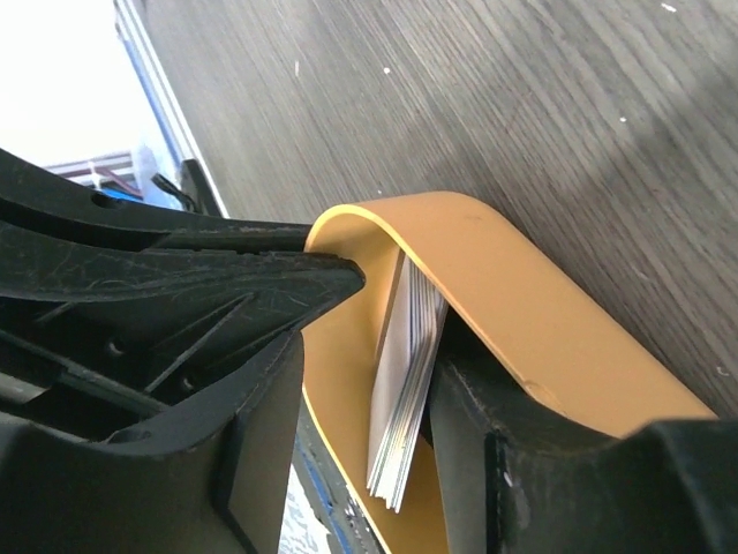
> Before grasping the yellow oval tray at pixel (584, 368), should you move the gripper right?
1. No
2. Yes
2.
